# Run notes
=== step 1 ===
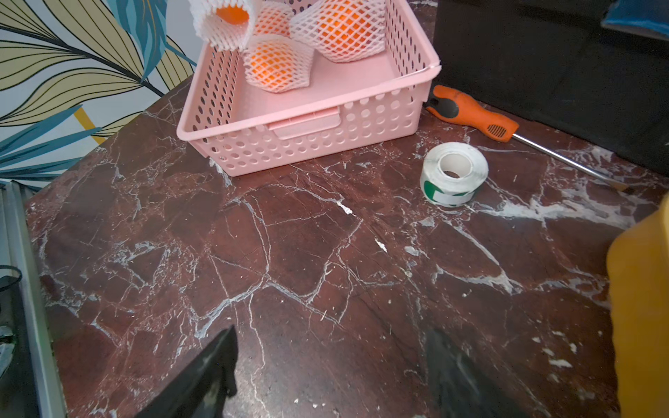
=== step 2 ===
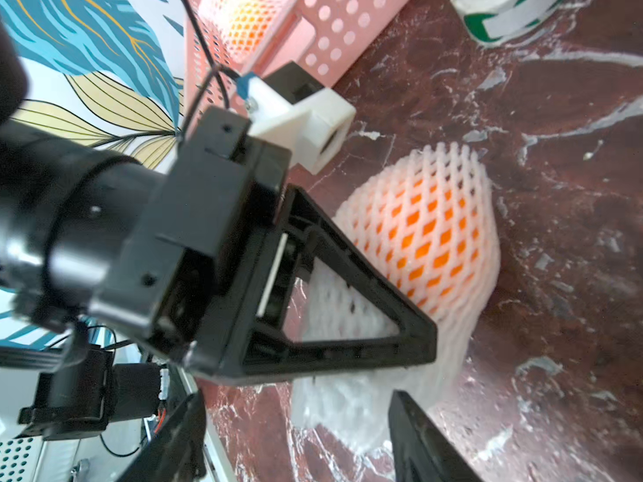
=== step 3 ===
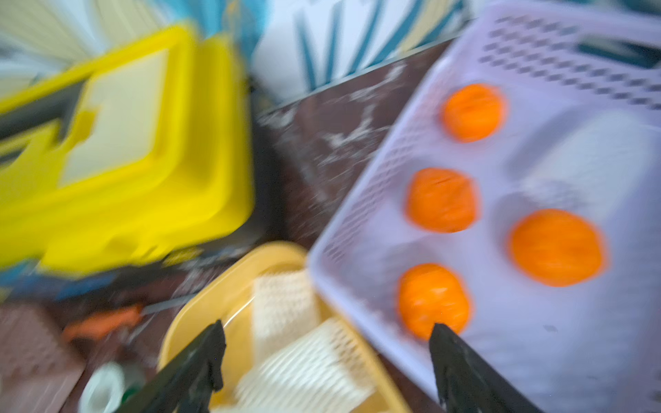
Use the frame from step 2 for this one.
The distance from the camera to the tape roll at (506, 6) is 16 centimeters.
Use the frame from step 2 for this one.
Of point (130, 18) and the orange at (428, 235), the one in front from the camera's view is the orange at (428, 235).
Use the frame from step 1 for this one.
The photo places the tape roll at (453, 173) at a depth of 23 centimeters.
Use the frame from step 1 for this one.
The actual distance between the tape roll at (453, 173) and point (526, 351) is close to 14 centimeters.
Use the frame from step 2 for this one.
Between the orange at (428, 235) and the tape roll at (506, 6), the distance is 12 centimeters.
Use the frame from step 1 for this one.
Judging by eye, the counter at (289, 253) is 24 centimeters from the camera.
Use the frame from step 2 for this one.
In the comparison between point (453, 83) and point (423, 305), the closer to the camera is point (423, 305).
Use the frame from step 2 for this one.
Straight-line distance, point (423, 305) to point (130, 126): 60 centimeters.
